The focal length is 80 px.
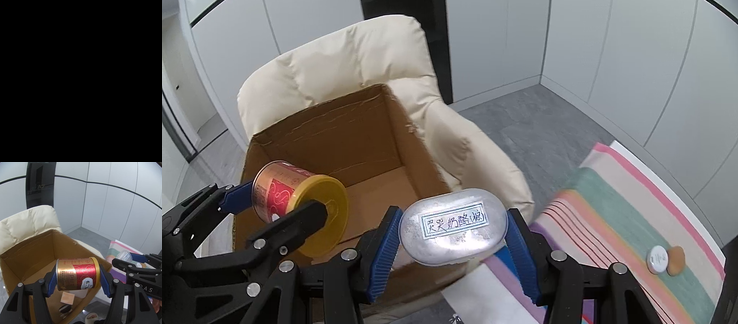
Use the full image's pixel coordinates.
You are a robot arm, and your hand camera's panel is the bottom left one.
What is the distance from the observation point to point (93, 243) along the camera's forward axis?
4.418 feet

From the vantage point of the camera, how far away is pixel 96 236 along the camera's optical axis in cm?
152.9

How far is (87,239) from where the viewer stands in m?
1.412

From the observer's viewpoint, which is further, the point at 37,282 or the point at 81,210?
the point at 81,210

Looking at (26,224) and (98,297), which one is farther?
(26,224)

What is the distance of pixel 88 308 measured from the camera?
0.495 meters

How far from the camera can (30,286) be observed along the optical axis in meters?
0.061

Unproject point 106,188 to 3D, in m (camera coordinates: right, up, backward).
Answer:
(0.450, 0.950, -1.032)

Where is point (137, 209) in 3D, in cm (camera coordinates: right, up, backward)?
(91.2, 54.4, -90.4)

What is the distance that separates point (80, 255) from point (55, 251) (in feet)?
0.617

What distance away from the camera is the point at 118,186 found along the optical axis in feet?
2.943

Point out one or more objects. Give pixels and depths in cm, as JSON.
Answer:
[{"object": "yellow lid", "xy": [97, 273], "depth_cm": 9.9}, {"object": "open cardboard box", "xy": [29, 256], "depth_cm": 29.2}]

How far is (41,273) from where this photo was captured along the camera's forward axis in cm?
36.4

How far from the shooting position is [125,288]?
0.204ft

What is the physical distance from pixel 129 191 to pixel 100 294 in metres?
1.384

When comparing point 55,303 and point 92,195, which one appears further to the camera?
point 92,195

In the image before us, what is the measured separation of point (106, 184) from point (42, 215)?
1226mm

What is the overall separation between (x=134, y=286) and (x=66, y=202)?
1.253 metres
